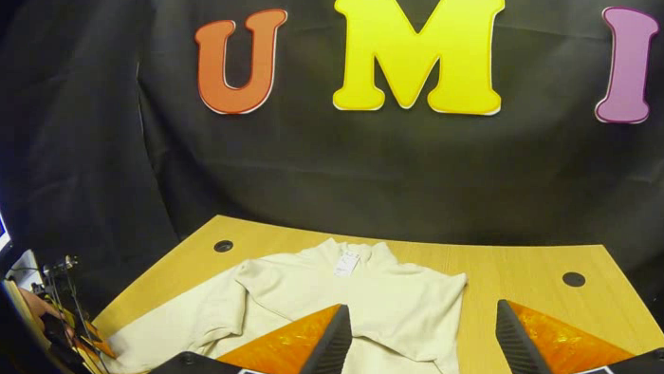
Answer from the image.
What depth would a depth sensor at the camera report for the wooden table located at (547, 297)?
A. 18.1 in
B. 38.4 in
A. 18.1 in
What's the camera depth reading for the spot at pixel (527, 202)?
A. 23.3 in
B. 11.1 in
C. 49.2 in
A. 23.3 in
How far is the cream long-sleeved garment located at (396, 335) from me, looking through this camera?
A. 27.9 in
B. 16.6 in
B. 16.6 in
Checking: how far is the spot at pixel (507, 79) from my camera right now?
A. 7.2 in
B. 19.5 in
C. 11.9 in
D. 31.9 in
B. 19.5 in
